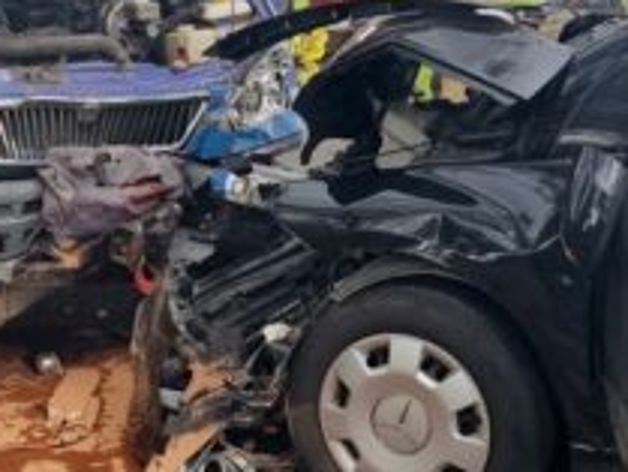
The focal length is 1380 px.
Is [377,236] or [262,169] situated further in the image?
[262,169]

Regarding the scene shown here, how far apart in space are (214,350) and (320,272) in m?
0.38

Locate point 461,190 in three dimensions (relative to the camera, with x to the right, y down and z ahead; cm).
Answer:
(38, -12, 358)

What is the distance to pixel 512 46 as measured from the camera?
11.9 feet

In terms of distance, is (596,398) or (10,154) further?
(10,154)

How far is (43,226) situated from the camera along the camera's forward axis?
4.54m

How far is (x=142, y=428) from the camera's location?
4.12 metres

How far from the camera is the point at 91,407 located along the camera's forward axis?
460 centimetres

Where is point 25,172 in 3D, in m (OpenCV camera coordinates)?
(-0.96, -0.21, 4.56)

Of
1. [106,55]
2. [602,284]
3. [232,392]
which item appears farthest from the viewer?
[106,55]

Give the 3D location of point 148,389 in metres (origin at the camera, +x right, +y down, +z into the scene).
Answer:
(-0.49, 0.46, 4.11)

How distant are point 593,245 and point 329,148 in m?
1.32

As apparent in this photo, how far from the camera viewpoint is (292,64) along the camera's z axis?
5.35 metres

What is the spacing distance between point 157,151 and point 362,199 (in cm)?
127

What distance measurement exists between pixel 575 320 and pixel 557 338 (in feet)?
0.23

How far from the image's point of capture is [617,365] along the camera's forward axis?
3.01 metres

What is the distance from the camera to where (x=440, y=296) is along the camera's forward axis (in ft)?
11.5

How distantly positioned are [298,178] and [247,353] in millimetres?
532

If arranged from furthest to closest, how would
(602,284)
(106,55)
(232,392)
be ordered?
1. (106,55)
2. (232,392)
3. (602,284)

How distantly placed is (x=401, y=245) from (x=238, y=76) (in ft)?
5.13

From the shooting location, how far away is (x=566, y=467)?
3.64 m

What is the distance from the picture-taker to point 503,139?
371 cm

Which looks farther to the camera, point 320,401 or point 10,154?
point 10,154
